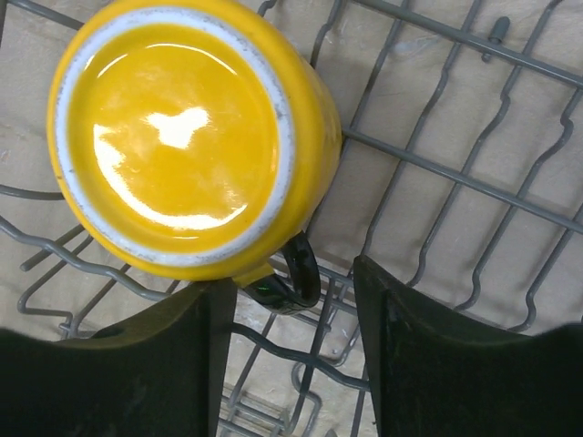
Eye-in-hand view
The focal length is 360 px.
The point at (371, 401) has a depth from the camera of 21.0 cm.
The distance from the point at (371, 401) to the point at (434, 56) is 19.0 cm.
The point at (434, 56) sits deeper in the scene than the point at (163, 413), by 9.3 cm.
